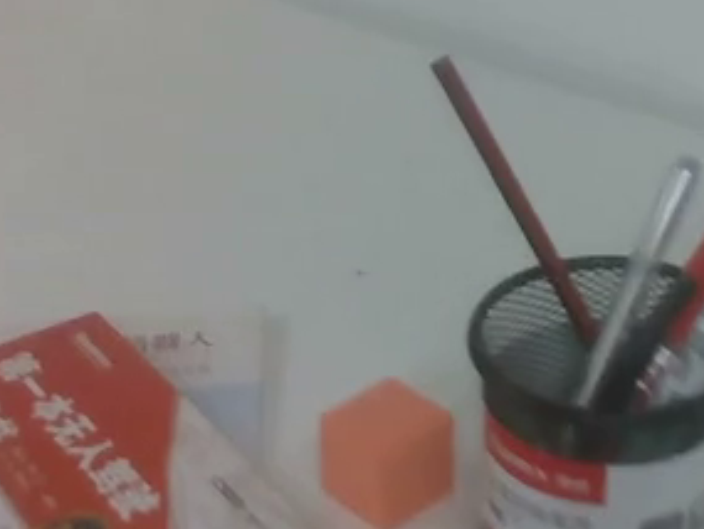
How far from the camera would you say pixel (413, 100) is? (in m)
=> 0.897 metres
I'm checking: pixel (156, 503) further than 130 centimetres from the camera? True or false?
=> false
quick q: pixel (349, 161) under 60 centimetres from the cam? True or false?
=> false
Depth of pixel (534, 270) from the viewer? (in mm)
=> 512 millimetres
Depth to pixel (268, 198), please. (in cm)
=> 79.3 centimetres
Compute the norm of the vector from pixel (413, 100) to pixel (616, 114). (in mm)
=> 122 millimetres
